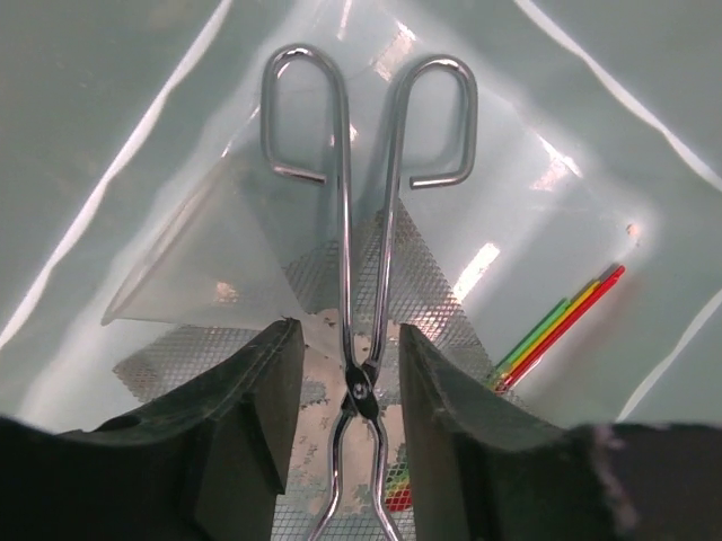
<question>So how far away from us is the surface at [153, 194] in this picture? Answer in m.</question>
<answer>Roughly 0.169 metres from the viewpoint.</answer>
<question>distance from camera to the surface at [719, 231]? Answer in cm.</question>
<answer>I'd estimate 20.5 centimetres.</answer>
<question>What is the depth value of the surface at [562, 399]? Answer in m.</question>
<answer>Somewhere near 0.213 metres.</answer>
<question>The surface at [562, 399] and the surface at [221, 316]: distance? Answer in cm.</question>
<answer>Best guess: 14.9 centimetres.</answer>
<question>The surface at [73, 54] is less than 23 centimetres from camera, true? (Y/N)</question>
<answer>Y.</answer>
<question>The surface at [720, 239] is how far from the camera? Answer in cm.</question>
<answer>Approximately 20.6 centimetres.</answer>
